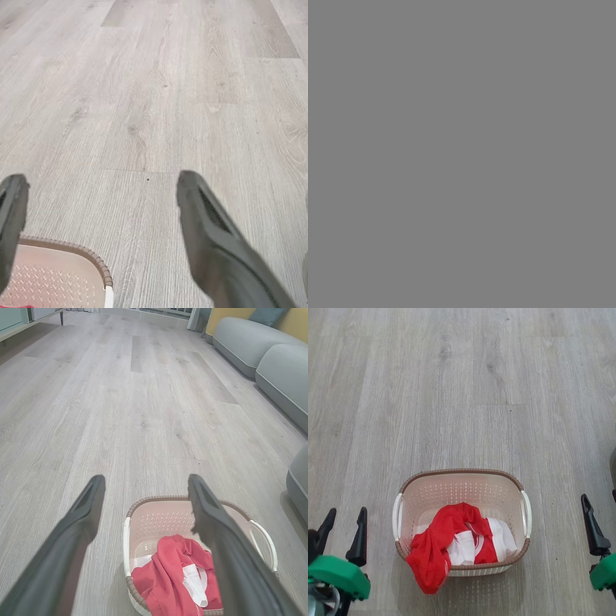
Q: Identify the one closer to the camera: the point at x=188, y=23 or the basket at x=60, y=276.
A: The basket at x=60, y=276
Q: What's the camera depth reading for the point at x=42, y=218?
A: 74.3 cm
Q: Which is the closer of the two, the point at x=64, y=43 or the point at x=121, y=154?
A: The point at x=121, y=154
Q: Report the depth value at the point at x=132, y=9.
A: 178.7 cm
